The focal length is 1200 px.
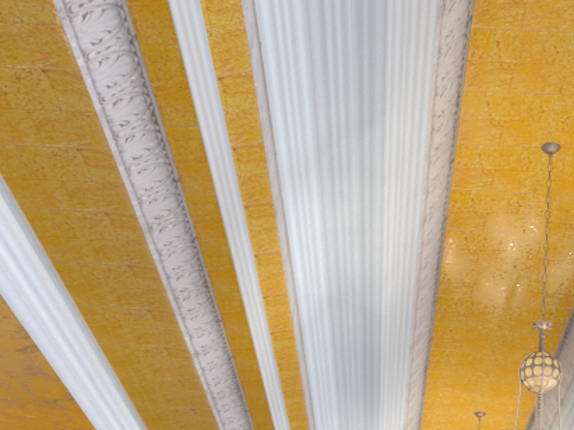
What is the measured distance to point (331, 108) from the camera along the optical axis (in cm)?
535

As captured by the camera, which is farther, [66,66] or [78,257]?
[78,257]

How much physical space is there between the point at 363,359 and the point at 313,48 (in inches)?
123

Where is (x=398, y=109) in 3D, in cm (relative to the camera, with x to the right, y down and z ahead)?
(47, -41, 549)

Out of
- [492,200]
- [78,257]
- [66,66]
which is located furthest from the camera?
[492,200]

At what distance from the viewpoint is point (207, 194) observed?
16.1 feet

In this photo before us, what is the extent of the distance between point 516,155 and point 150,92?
2.68 m

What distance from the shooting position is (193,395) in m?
6.63

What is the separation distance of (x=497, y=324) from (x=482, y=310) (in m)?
0.24

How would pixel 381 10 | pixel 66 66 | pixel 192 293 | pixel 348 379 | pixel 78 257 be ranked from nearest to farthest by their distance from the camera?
pixel 66 66, pixel 381 10, pixel 78 257, pixel 192 293, pixel 348 379

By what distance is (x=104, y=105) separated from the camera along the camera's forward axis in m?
4.29

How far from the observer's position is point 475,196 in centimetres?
688

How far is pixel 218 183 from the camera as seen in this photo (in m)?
4.91

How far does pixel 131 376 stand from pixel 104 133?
2.30m

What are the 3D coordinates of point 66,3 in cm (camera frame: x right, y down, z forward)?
(-62, -56, 386)

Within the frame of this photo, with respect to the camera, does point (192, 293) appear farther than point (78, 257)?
Yes

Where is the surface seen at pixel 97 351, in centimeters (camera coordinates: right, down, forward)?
(-95, 65, 617)

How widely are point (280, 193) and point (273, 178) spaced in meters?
0.30

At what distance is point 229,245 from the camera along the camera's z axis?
527 centimetres

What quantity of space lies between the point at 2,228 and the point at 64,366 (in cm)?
100

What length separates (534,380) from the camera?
5776 mm

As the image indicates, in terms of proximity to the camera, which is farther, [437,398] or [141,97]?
[437,398]

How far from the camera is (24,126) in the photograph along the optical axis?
4.41 meters
